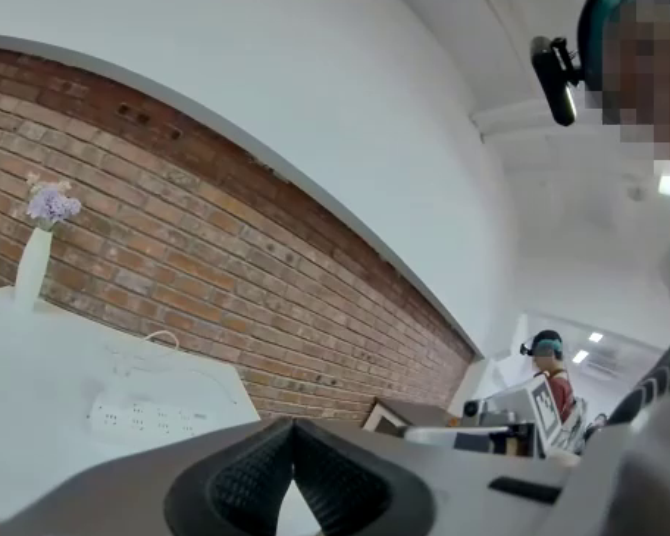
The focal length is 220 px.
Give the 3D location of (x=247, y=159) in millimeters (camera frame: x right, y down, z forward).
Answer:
(-283, -384, 704)

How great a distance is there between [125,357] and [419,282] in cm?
125.7

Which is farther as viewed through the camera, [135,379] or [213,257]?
[213,257]

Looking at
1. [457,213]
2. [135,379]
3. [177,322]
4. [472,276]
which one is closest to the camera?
[135,379]

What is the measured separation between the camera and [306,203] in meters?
0.856

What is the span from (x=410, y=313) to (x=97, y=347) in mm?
1474

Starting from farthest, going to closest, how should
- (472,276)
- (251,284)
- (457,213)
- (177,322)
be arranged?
(472,276), (457,213), (251,284), (177,322)

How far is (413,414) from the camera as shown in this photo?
1.219 metres

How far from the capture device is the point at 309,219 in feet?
2.853

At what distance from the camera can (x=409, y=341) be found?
139.3cm

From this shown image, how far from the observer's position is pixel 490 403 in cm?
20.0

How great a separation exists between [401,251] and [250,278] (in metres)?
0.658

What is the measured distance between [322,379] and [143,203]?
101.9 centimetres

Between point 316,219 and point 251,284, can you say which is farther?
point 316,219

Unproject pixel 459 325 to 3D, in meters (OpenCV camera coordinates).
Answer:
(0.932, 0.392, 1.554)

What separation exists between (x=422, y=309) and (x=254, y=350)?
1.113m

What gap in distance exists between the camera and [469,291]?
61.46 inches

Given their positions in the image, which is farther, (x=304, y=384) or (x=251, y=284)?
(x=304, y=384)

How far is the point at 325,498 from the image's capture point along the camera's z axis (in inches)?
2.51

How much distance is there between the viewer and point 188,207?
0.598 metres

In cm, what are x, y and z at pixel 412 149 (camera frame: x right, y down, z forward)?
(37.0, -56.2, 101.8)

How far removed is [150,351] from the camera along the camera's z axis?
0.467 meters

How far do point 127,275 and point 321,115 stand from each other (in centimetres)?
80.7
